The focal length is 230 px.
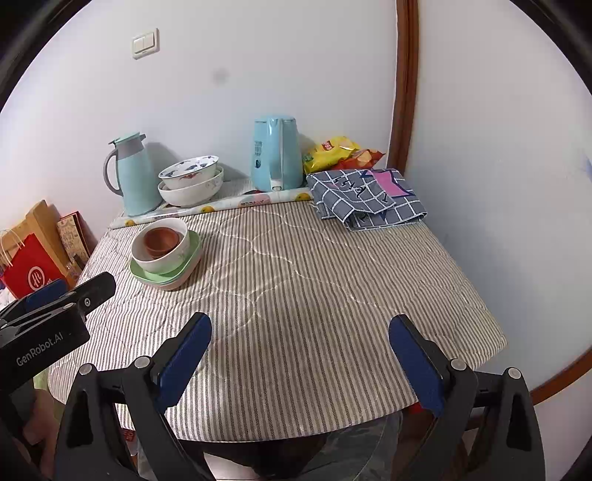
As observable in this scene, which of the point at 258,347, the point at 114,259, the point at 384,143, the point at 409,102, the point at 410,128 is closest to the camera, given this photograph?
the point at 258,347

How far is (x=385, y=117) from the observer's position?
65.4 cm

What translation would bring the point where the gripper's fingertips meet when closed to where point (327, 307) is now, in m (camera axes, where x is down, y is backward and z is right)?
(0.050, -0.220, 0.042)

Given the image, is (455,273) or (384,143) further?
(384,143)

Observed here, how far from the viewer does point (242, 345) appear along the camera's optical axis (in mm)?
299

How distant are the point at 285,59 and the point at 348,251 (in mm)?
580

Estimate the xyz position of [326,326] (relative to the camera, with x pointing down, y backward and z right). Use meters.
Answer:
(0.111, -0.325, 0.039)

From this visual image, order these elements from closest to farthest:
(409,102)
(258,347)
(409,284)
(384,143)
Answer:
(258,347) < (409,284) < (409,102) < (384,143)

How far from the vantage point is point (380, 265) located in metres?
0.42

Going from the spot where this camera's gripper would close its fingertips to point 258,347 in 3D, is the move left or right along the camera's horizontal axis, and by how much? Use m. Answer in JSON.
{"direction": "left", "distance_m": 0.060}

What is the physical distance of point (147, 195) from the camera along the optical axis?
1.788 ft

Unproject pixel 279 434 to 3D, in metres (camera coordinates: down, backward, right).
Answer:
(0.221, -0.209, -0.024)

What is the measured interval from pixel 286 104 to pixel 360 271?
1.754 feet

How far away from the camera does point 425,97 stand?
50.9 centimetres

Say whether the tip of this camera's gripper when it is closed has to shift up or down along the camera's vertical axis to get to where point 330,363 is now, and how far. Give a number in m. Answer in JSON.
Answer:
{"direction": "down", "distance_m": 0.115}

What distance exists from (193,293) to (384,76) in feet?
2.71

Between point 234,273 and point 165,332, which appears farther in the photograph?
point 234,273

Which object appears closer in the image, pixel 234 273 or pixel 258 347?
pixel 258 347

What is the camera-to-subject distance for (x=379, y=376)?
0.27m

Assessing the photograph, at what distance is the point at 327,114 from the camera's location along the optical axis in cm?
62.6

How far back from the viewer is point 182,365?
76mm

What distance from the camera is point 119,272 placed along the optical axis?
0.40 meters

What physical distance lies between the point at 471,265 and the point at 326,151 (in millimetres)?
527

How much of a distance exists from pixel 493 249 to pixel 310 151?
23.26 inches

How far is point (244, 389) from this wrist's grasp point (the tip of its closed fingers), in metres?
0.20

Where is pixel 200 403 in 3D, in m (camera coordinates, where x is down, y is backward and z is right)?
(0.199, -0.231, -0.131)

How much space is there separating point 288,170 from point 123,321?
0.52 meters
